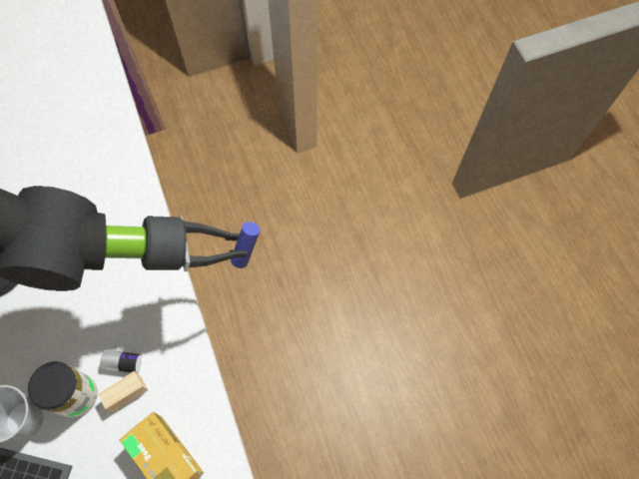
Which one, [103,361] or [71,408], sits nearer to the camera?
[71,408]

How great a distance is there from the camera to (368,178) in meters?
2.268

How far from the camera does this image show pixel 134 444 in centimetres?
97.7

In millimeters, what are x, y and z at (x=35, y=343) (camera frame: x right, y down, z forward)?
(-497, 182, 1102)

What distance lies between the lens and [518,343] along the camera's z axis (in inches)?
80.42

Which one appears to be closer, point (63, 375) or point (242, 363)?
point (63, 375)

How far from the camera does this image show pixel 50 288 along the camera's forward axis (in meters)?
0.874

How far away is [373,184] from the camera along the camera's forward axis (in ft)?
7.413

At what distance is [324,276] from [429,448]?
25.03 inches

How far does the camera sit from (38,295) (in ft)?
3.724

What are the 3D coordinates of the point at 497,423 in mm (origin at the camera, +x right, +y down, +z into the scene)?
(551, 569, 1948)

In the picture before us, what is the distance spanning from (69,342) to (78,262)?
12.97 inches

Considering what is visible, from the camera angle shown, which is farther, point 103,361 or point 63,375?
point 103,361

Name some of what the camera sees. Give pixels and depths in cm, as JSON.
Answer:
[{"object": "cup", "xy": [16, 415], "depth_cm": 105.2}, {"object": "battery", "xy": [120, 361], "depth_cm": 105.8}]

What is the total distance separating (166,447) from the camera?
0.976 meters

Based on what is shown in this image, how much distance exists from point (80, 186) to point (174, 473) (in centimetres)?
57.9

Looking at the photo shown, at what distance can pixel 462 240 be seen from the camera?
2.178 meters

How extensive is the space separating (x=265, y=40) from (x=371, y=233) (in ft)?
2.712
